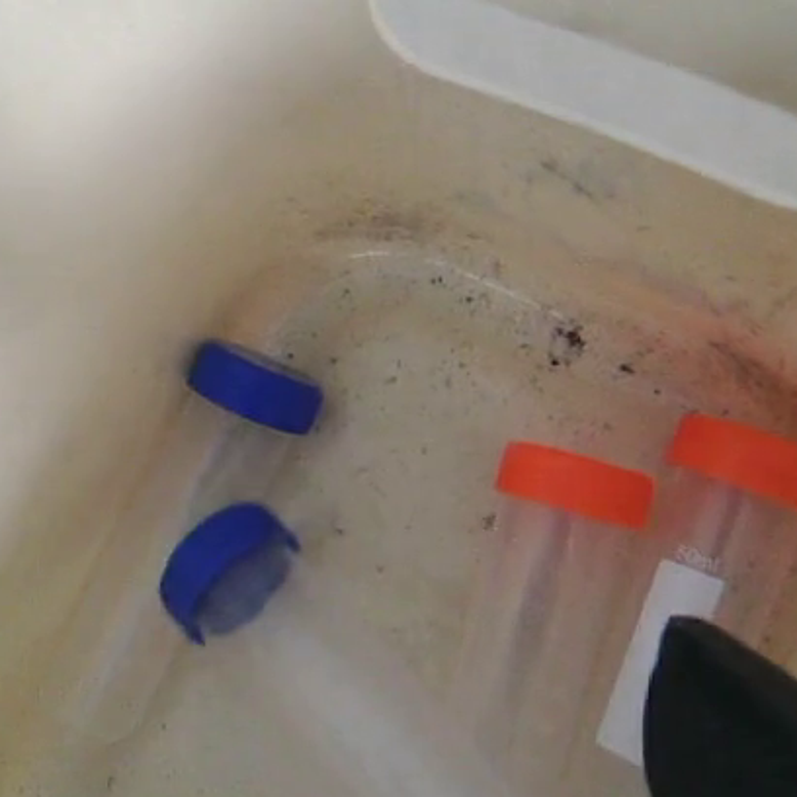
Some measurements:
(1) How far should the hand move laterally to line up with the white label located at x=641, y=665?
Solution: 3.6 cm to the right.
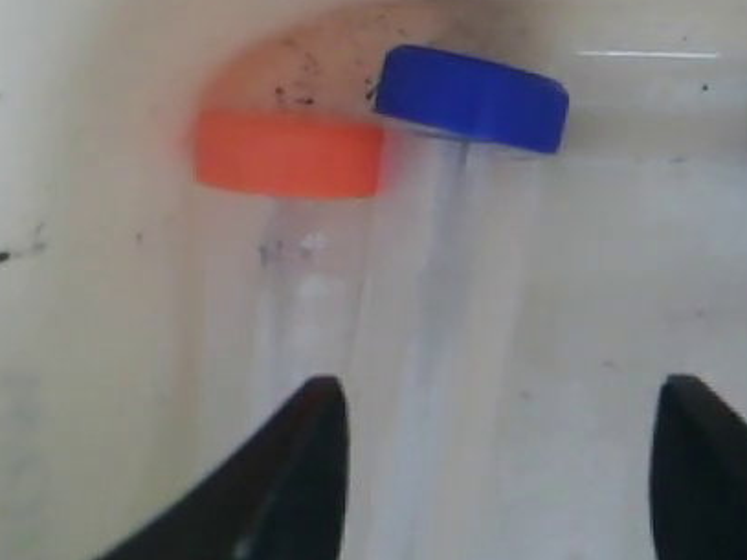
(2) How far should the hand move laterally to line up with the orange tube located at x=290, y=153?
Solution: 3.7 cm to the left.
